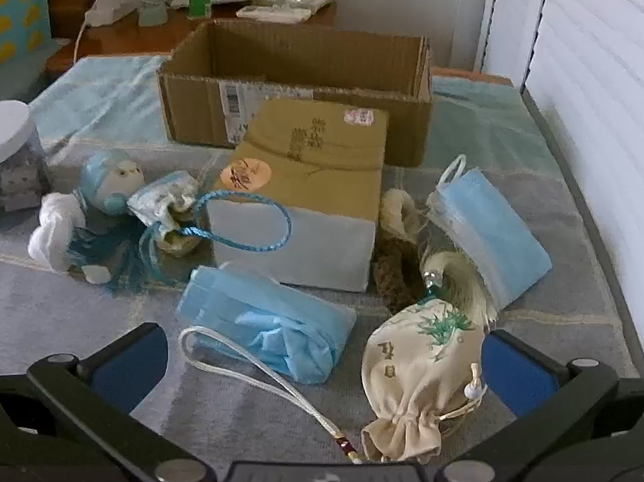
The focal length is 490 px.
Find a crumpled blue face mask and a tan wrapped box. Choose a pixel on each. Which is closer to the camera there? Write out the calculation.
Crumpled blue face mask: pixel (271, 323), depth ~ 23.8 cm
Tan wrapped box: pixel (303, 188), depth ~ 27.4 cm
Comparison: 23.8 < 27.4
Closer to the camera: crumpled blue face mask
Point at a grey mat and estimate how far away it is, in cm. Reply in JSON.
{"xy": [35, 312], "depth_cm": 26.9}
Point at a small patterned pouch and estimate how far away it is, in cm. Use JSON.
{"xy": [163, 200], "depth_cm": 27.9}
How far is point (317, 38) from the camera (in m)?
0.47
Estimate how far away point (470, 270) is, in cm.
28.0
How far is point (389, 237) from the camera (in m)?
0.30
